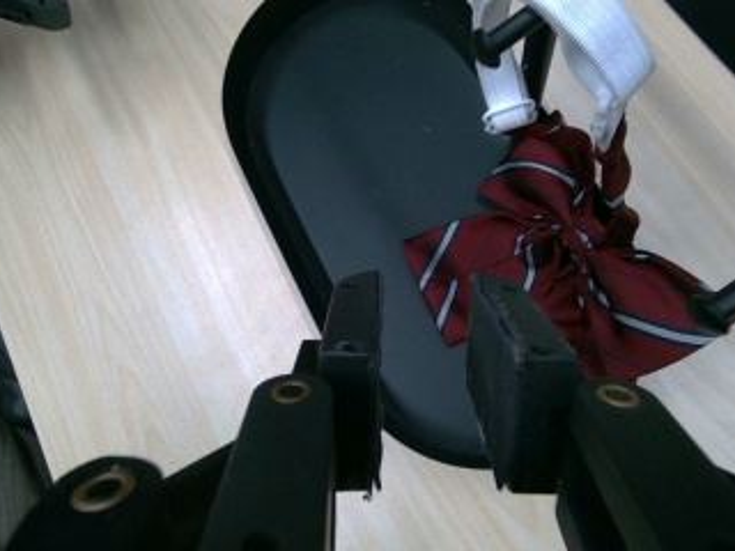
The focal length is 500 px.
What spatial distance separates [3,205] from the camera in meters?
0.347

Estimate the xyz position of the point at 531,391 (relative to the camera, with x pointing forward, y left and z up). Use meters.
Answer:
(0.071, -0.024, -0.017)

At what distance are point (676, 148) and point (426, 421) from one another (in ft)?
0.658

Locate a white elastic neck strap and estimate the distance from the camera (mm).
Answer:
[591,53], 98 mm

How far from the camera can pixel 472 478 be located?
25.8cm

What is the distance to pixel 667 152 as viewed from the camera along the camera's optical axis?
10.50 inches

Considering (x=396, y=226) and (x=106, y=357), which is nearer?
(x=396, y=226)

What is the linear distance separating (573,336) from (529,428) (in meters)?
0.186

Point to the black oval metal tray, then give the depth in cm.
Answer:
(350,148), 30.1 cm

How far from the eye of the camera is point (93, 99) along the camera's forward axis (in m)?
0.349

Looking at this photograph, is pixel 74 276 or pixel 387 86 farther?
pixel 74 276

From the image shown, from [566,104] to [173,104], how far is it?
24.9cm

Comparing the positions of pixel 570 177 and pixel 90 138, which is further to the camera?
pixel 90 138

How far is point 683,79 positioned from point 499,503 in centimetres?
25.1

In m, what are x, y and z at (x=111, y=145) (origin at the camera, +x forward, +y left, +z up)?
(0.339, 0.173, 0.088)

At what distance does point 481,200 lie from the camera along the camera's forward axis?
0.918 ft

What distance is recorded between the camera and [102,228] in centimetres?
32.8

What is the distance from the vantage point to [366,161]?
29.7cm

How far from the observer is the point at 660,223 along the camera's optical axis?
10.30 inches
